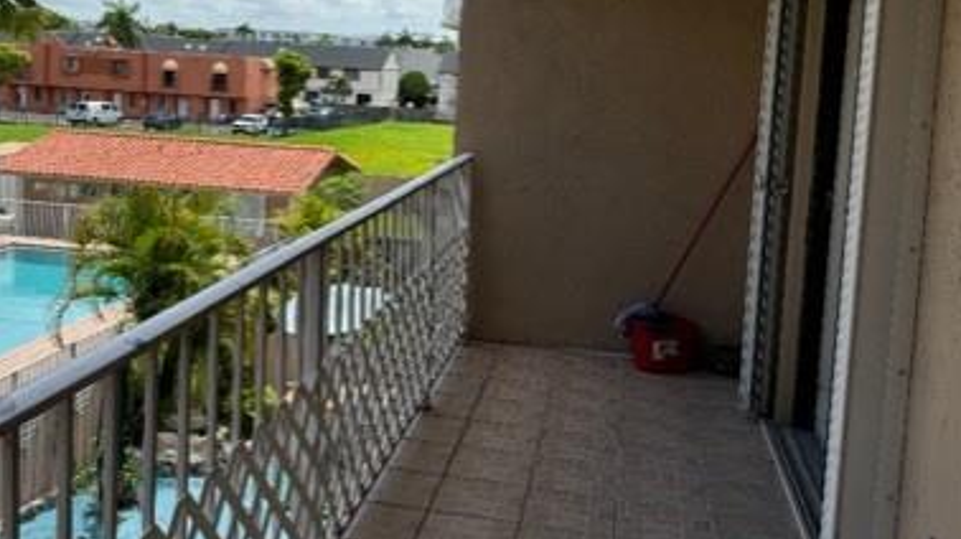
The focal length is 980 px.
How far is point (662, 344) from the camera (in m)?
4.45
